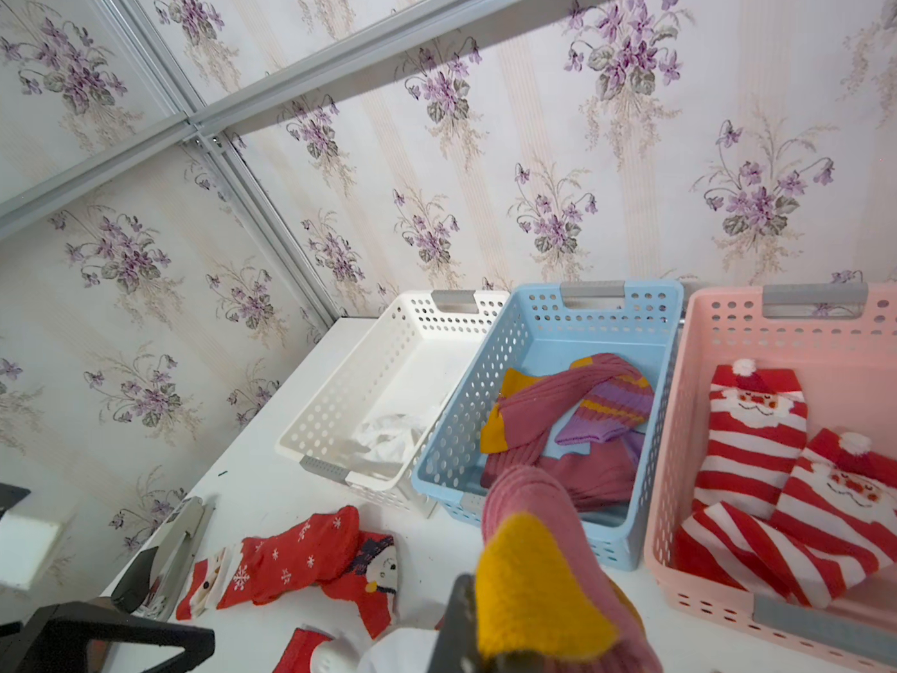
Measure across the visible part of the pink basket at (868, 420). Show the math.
Physical size ≈ 29.1 cm
Opposite edges: (868, 285), (868, 672)
Apparent size = 672 − 285 = 387 px
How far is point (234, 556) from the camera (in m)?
0.531
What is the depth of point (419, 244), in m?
0.709
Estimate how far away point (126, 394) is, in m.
0.653
